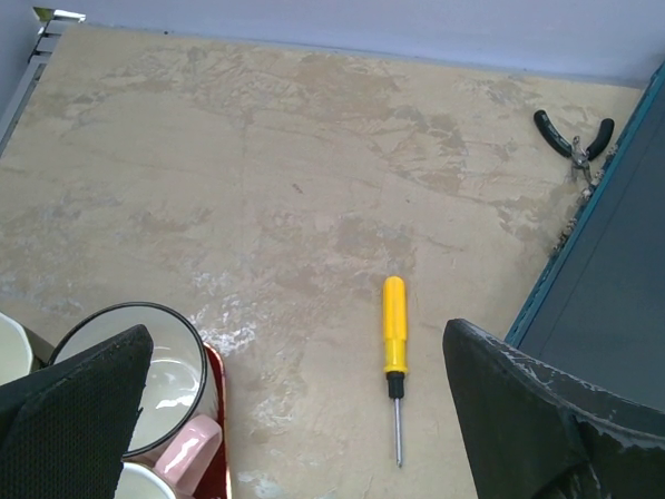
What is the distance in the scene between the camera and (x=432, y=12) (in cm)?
52.1

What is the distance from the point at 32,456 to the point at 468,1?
0.554 metres

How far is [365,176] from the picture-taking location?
1.524 ft

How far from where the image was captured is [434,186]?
465mm

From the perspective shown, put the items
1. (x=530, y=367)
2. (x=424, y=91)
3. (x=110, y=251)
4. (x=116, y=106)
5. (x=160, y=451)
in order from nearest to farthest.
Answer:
(x=530, y=367) < (x=160, y=451) < (x=110, y=251) < (x=116, y=106) < (x=424, y=91)

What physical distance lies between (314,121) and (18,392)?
433mm

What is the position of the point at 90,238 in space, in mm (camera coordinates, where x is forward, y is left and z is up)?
(412, 211, 9)

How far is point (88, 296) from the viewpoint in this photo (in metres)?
0.388

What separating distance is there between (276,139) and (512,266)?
0.255 m

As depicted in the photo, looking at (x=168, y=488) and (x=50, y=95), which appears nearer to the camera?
(x=168, y=488)

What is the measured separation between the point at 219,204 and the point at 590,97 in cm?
42.6

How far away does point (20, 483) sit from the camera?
8.1 cm

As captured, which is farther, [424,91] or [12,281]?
[424,91]

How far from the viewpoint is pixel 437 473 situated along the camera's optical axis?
347 mm

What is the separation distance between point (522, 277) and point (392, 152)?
17.3cm

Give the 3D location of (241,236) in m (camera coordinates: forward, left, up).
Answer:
(0.424, 0.081, 0.011)

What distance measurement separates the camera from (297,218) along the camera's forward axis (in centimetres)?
43.6

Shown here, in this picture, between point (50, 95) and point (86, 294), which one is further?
point (50, 95)

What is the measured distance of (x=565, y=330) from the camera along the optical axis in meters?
0.360

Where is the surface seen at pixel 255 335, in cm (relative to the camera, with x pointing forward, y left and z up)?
(38.4, 6.2, -6.9)

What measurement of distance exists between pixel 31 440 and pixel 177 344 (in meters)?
0.234

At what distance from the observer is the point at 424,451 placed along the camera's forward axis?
0.353m

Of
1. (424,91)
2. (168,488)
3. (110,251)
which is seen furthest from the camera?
(424,91)
